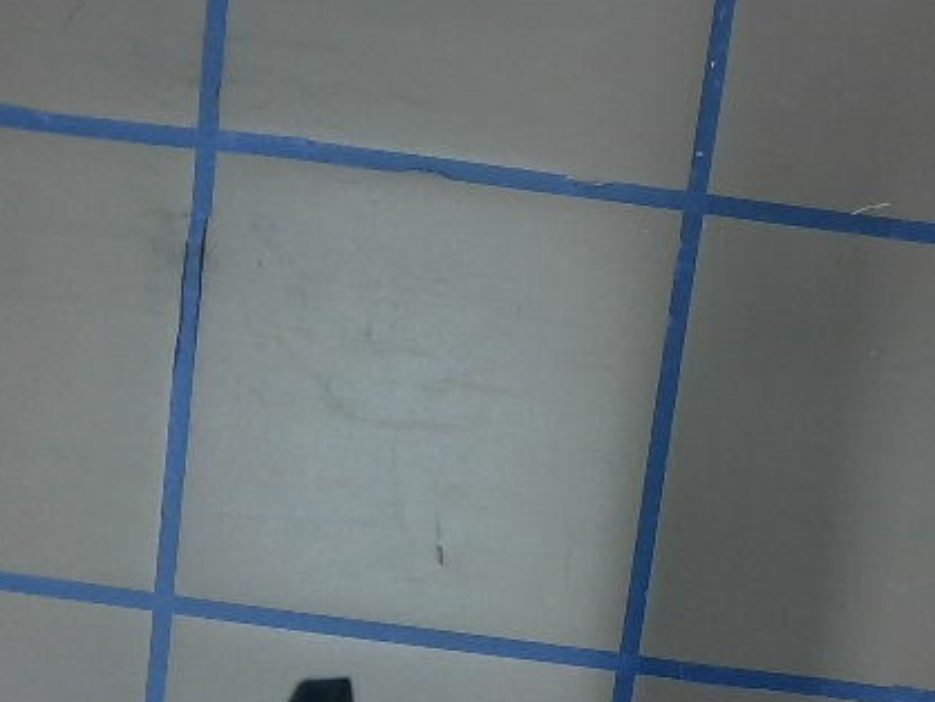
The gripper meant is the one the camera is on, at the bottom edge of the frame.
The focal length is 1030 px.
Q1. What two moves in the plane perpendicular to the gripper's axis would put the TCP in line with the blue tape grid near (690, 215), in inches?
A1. Move the gripper 1.6 inches right and 3.0 inches up.

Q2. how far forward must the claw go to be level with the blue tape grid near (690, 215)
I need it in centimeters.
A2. 35.8 centimeters.

